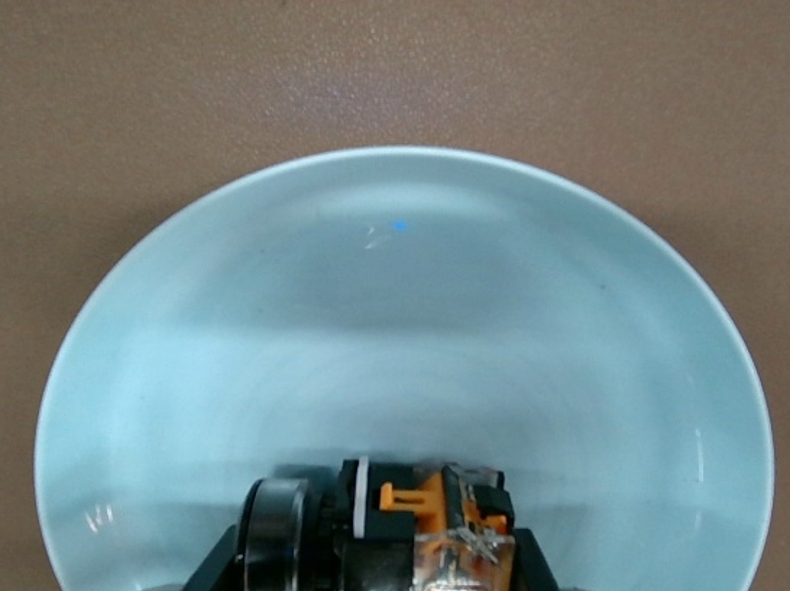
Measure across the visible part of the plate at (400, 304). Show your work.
Actual size ≈ 16.6 cm
Opposite edges: (47, 385), (761, 392)
Size in pixels = √((761 - 47)² + (392 - 385)²) = 714 px
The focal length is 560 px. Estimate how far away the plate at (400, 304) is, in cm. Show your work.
Distance = focal length × actual size / size in pixels = 560 × 16.6 / 714 = 13.0 cm
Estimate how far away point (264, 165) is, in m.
0.134
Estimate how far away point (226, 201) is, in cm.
12.0
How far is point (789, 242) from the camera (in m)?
0.140
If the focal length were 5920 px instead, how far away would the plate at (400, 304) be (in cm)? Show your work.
Distance = focal length × actual size / size in pixels = 5920 × 16.6 / 714 = 137.6 cm
